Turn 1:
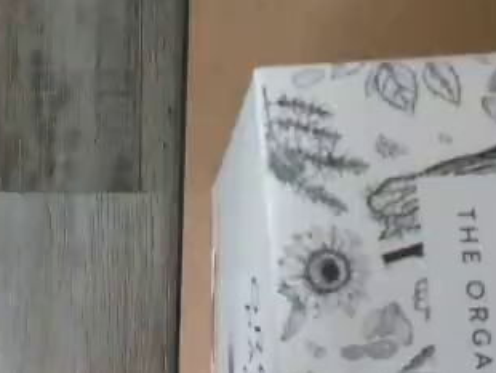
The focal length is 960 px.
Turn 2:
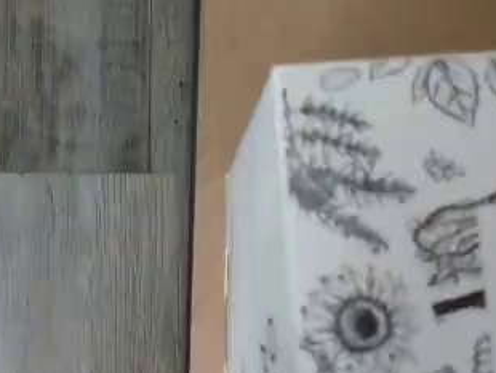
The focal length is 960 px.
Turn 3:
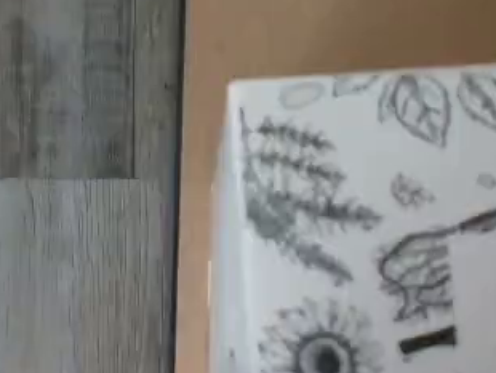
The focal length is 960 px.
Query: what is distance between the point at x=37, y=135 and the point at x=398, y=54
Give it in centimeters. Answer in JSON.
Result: {"value_cm": 14.6}
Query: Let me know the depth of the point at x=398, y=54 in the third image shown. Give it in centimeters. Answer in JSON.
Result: {"value_cm": 30.9}
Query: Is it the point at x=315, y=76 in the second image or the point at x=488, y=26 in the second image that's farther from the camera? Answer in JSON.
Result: {"value": "point at x=488, y=26 in the second image"}
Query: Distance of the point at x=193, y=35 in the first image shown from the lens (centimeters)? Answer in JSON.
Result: {"value_cm": 35.2}
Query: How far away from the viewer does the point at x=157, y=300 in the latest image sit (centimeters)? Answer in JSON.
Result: {"value_cm": 37.1}
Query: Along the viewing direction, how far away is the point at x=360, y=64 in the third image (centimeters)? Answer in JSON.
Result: {"value_cm": 30.8}
